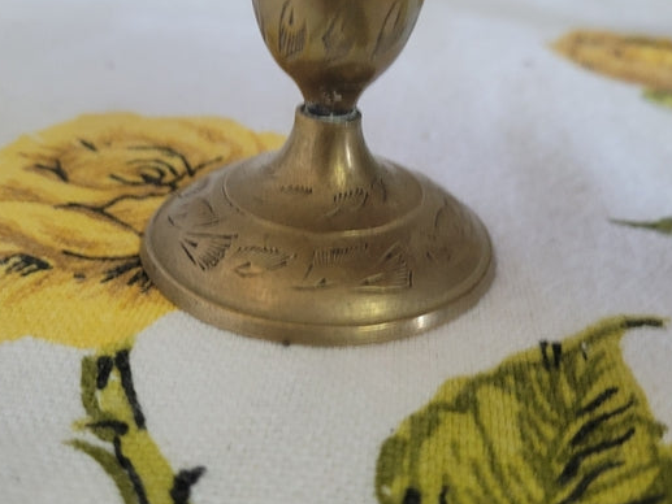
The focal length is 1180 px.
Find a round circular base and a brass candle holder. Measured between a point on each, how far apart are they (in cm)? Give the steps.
Round circular base: at (319, 250), depth ≈ 20.0 cm
Brass candle holder: at (325, 177), depth ≈ 21.0 cm
Difference in the image plane ≈ 1.3 cm
Depth difference = 21.0 - 20.0 = 1.0 cm
Total distance = √(difference in the image plane² + depth difference²) = √(1.3² + 1.0²) = 1.6 cm
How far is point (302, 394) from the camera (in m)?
0.185
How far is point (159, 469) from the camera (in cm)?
17.2
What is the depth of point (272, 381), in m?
0.187
